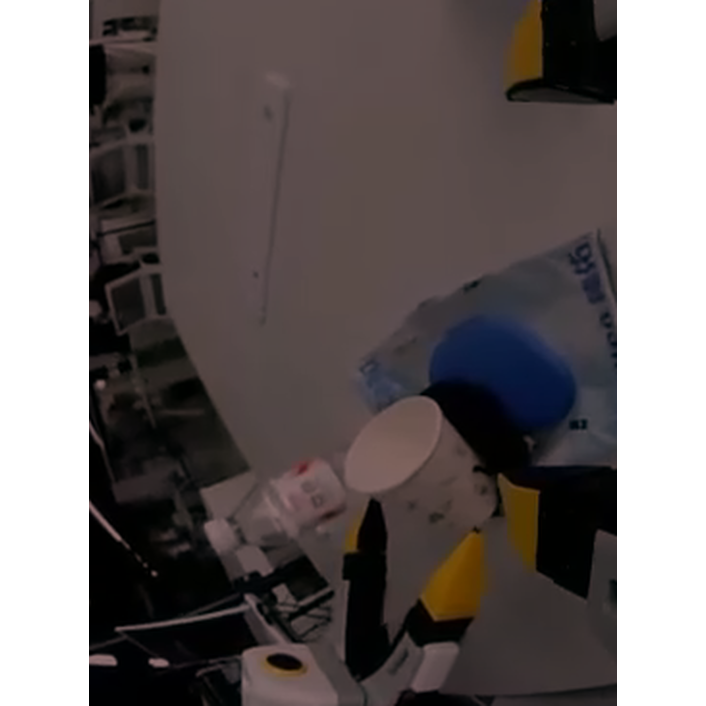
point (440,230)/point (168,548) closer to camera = point (440,230)
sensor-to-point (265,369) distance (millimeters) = 566
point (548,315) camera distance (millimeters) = 194
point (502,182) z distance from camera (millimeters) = 194
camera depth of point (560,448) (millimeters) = 209
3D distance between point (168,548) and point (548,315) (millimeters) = 5113
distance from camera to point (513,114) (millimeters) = 171
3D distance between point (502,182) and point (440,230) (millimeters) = 56
